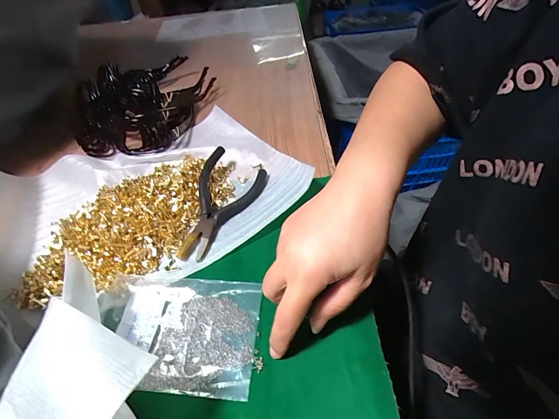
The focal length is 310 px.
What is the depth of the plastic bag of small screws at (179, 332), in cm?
25.9
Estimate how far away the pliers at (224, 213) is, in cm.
35.1
